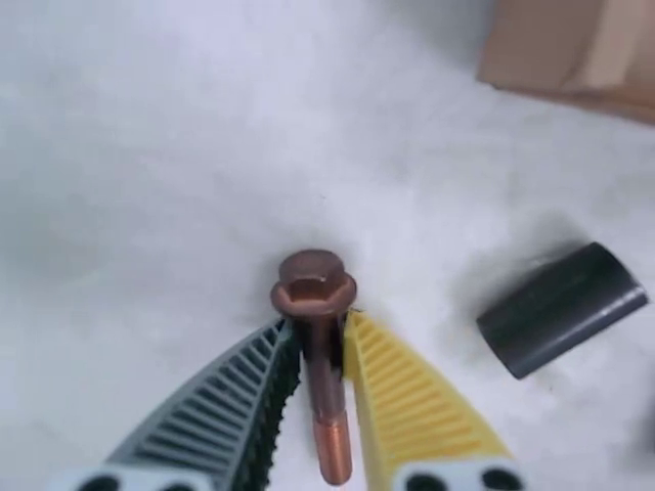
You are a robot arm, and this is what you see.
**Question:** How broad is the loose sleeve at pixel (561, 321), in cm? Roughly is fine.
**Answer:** 2 centimetres

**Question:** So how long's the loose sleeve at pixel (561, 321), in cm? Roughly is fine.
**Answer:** 3 centimetres

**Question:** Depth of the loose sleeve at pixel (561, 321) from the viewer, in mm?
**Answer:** 105 millimetres

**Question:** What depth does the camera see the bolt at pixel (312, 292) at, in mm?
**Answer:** 110 millimetres

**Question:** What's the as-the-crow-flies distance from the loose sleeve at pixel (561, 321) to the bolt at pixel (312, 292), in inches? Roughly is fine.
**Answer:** 2 inches

